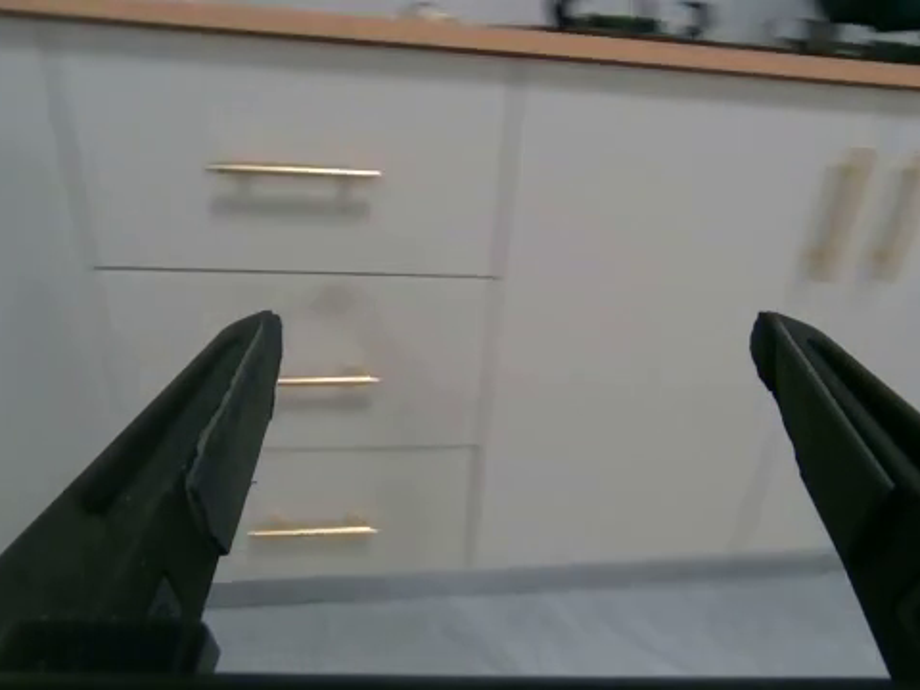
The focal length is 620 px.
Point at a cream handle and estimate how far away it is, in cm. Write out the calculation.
Position in the image: (853, 171)
Endpoints: (818, 278), (861, 149)
Apparent size = sqrt((861 - 818)^2 + (278 - 149)^2) = 136 px
Actual size: about 16.1 cm
Depth = focal length * actual size / apparent size = 620 * 16.1 / 136 = 73.4 cm
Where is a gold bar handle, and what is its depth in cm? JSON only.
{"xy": [232, 165], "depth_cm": 58.9}
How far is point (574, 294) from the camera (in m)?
0.74
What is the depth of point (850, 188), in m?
0.72
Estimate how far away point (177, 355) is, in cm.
68.7
